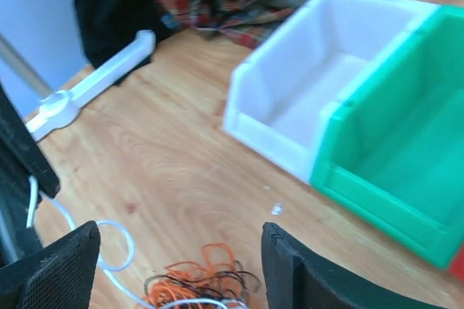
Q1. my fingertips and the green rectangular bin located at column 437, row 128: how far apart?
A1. Close to 303 millimetres.

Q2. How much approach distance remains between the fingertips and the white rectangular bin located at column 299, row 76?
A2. 287 millimetres along the approach axis.

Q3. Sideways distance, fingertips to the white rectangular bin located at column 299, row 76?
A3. About 122 millimetres to the right.

